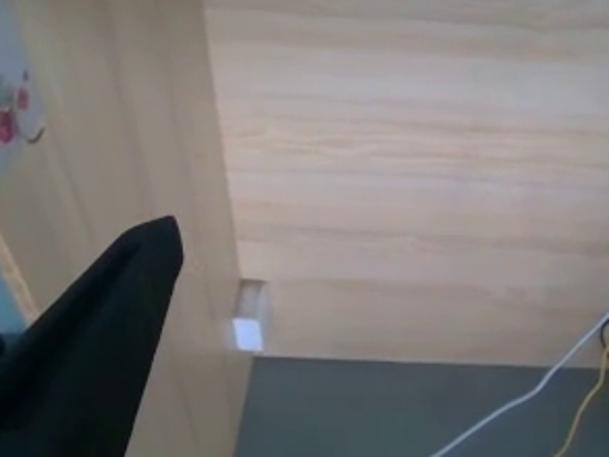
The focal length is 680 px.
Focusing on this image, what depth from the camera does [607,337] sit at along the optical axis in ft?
3.780

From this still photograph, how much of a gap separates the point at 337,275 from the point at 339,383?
229 millimetres

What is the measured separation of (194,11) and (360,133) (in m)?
0.255

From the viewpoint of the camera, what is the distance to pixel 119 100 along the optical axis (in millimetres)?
589

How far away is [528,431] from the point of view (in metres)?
1.139

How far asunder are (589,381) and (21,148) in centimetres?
106.2

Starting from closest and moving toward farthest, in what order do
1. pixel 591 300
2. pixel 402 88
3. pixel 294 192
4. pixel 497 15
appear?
1. pixel 497 15
2. pixel 402 88
3. pixel 294 192
4. pixel 591 300

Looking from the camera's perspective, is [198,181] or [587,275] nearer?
[198,181]

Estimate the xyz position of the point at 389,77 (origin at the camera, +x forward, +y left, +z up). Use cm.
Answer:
(86.7, -10.8, 18.4)

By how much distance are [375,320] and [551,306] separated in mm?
297

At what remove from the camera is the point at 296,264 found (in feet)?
3.617

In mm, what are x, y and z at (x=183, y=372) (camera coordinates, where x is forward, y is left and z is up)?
(804, 131, -163)

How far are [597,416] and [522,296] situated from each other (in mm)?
266

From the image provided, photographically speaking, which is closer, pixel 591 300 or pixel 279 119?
pixel 279 119

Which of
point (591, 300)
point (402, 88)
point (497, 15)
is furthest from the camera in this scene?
point (591, 300)

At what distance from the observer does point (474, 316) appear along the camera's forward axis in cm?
115.3

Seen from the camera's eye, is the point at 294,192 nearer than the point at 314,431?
Yes

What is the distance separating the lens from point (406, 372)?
1.233 metres

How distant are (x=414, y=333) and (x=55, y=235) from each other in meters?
0.818

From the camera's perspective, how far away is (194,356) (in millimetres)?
846

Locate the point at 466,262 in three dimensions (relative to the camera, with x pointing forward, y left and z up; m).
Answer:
(1.068, -0.254, -0.054)

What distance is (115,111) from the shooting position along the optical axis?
579 millimetres

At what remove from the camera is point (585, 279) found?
1.072 meters
